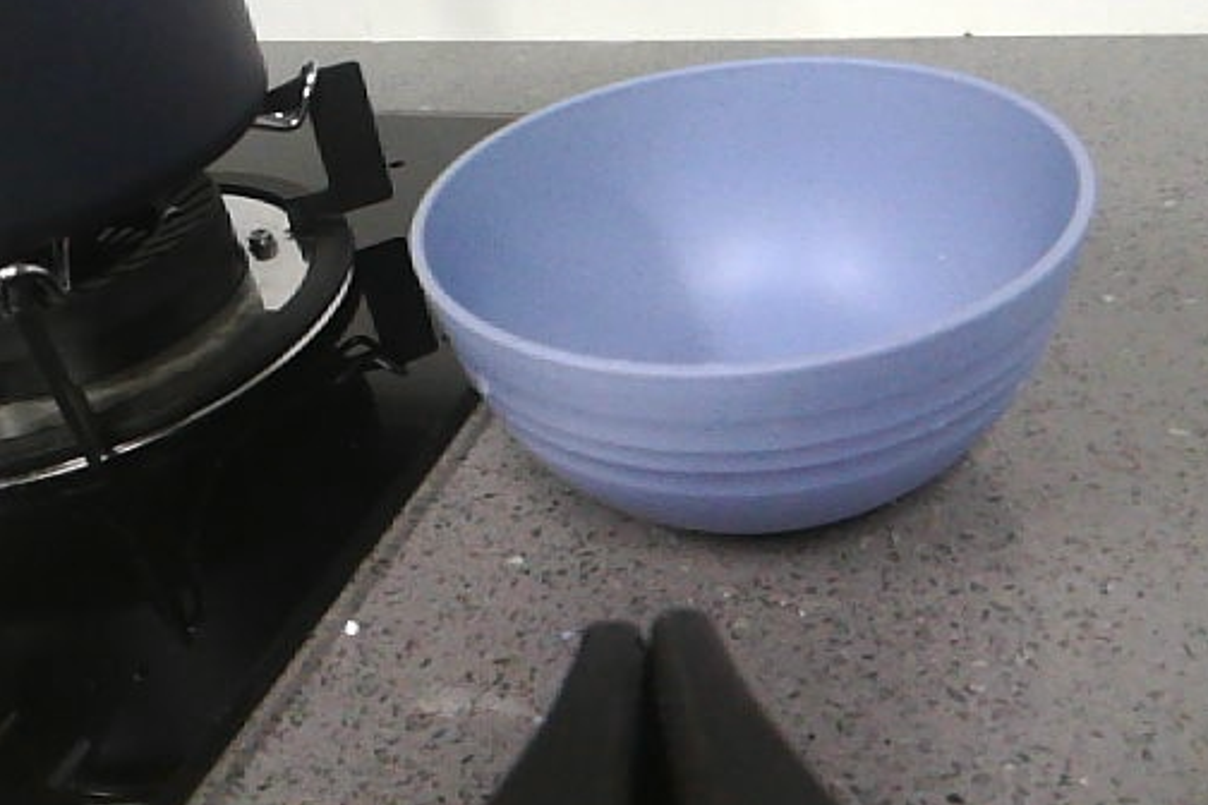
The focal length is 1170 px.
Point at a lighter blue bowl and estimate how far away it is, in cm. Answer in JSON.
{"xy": [746, 291], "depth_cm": 33.0}
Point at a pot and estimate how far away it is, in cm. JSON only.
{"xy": [68, 49], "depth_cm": 27.8}
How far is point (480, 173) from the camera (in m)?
0.288
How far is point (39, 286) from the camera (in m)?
0.290
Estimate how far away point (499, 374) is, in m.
0.218
